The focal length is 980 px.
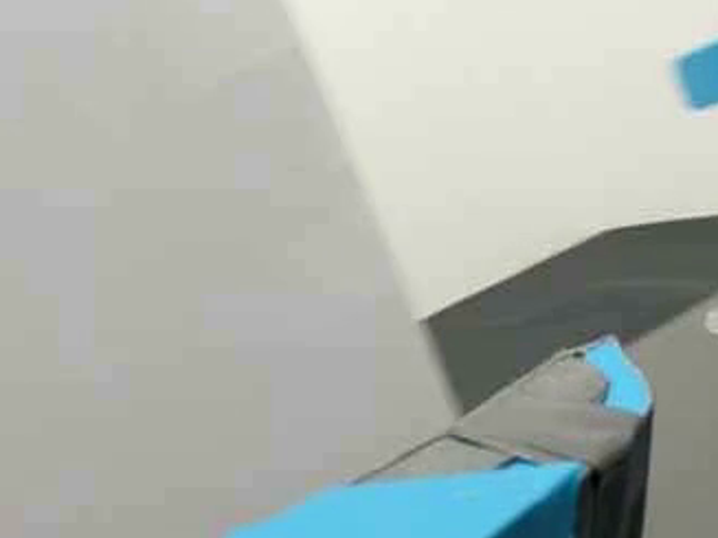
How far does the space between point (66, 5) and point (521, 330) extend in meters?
0.593

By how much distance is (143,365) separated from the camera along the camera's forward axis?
0.358 m

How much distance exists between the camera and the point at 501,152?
117.9 centimetres

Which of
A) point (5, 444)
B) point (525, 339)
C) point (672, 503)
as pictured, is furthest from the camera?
point (525, 339)

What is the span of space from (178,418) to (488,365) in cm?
48.4

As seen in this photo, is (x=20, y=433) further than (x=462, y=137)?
No

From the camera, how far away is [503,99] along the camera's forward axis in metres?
1.184

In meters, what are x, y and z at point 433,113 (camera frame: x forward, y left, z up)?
(1.145, -0.088, 0.183)

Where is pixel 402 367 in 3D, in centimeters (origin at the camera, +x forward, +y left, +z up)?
(40.6, -1.8, -4.1)

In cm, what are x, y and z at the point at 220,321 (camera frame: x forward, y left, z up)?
(37.2, 5.0, -1.9)

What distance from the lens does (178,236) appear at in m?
0.368

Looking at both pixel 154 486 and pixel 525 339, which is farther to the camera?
pixel 525 339

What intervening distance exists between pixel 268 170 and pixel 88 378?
0.334 feet

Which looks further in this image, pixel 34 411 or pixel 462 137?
pixel 462 137

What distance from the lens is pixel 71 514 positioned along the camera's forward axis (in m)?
0.343

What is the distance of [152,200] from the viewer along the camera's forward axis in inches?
14.40

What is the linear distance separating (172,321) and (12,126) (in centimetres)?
8.4

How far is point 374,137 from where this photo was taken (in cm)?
111.5

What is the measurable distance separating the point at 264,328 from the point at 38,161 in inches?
3.84

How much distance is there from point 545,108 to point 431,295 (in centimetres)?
28.3

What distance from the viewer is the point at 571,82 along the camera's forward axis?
1.151 meters

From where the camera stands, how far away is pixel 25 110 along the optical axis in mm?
350

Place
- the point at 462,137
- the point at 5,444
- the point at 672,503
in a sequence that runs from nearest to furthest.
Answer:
the point at 672,503
the point at 5,444
the point at 462,137
